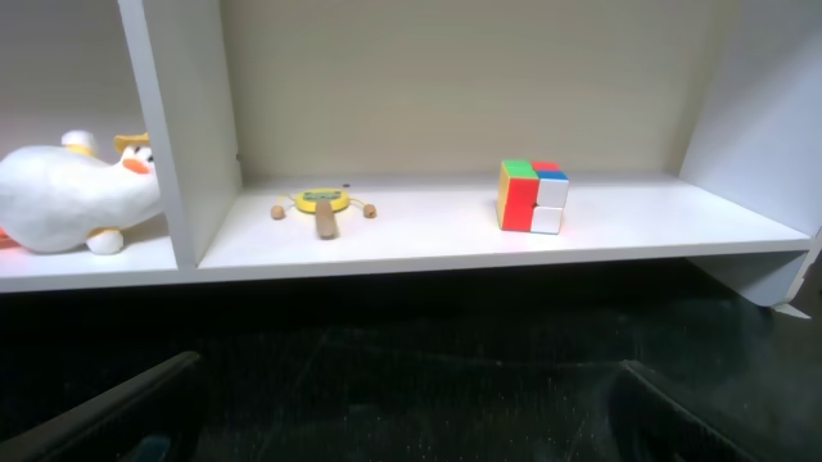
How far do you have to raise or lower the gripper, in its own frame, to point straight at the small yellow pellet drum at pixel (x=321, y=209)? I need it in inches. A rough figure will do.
Down 3 inches.
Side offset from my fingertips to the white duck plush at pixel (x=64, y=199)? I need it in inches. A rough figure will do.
Left 10 inches.
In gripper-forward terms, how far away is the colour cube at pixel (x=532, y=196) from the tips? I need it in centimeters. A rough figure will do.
~26 centimeters.
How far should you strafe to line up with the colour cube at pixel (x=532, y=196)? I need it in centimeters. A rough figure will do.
Right 10 centimeters.
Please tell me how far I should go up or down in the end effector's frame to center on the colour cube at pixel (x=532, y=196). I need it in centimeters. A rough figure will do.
Down 7 centimeters.
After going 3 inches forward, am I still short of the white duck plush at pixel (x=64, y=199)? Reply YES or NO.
YES.
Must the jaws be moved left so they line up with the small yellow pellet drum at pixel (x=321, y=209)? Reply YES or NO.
YES.
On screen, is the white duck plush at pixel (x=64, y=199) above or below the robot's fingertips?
Above.
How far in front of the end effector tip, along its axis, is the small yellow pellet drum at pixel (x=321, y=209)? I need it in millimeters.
~265 millimeters.
